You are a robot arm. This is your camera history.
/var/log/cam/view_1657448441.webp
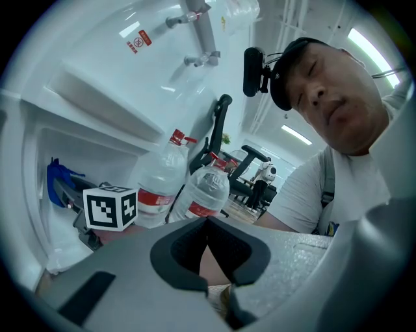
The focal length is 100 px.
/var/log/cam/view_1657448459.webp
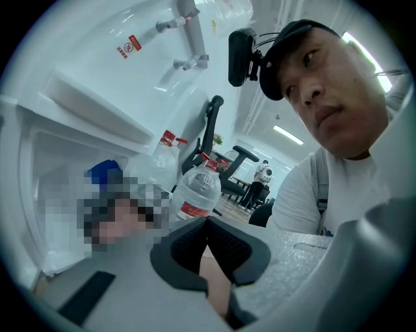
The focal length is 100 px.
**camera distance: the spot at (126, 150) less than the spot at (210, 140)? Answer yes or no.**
yes

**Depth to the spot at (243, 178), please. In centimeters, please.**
388.5cm

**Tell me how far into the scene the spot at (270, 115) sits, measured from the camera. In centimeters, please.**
258.5cm

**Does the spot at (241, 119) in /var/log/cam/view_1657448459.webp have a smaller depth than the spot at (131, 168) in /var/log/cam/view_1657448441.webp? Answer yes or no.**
no

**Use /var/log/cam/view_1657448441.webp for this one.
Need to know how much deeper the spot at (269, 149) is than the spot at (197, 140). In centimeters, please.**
273.8cm

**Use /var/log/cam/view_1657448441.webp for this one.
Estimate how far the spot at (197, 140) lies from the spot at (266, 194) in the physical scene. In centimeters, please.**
311.2cm

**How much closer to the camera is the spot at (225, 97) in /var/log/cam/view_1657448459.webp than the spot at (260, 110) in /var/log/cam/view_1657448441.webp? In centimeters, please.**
123.8cm

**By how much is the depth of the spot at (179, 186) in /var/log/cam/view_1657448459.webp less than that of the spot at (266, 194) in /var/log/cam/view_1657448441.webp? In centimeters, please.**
244.4cm

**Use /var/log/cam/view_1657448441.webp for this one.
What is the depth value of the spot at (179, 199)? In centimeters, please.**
52.8cm

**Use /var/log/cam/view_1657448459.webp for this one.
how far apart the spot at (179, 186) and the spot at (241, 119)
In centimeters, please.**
365.3cm

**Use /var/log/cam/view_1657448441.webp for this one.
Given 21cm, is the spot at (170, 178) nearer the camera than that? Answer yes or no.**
no

